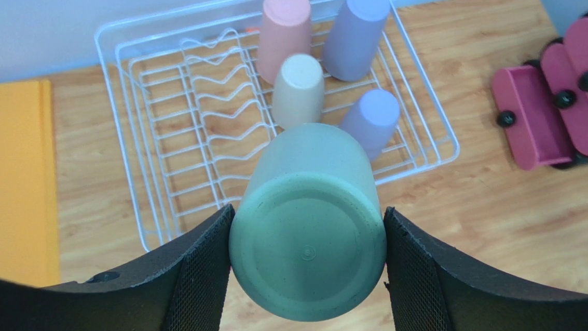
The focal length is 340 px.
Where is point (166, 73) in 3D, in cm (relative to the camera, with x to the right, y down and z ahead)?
(-20.7, -15.0, 56.0)

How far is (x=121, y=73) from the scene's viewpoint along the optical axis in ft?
1.697

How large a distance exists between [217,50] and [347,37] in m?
0.231

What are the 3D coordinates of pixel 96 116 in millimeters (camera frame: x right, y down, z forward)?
(-305, -76, 536)

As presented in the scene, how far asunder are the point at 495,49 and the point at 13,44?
0.784 metres

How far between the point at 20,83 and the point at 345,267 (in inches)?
24.63

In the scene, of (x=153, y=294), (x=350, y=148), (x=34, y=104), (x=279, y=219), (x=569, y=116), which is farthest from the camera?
(x=34, y=104)

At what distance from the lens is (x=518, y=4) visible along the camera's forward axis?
64.4 cm

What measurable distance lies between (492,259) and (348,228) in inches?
19.54

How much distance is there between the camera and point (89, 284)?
0.224 feet

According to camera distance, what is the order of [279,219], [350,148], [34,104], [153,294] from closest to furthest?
[153,294]
[279,219]
[350,148]
[34,104]

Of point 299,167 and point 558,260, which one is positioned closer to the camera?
point 299,167

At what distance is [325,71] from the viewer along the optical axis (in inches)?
22.54

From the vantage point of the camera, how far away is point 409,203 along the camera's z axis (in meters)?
0.523

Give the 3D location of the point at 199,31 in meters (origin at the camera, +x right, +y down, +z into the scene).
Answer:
(-0.155, -0.219, 0.564)

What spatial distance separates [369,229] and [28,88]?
0.617 meters

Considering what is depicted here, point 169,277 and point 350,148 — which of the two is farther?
point 350,148

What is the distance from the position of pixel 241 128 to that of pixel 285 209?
431mm

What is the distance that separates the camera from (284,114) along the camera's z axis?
0.480m

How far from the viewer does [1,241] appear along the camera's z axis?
47.7 cm

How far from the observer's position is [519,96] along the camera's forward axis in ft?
1.861

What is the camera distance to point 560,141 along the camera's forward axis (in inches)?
21.28

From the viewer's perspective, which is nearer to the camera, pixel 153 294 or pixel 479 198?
pixel 153 294
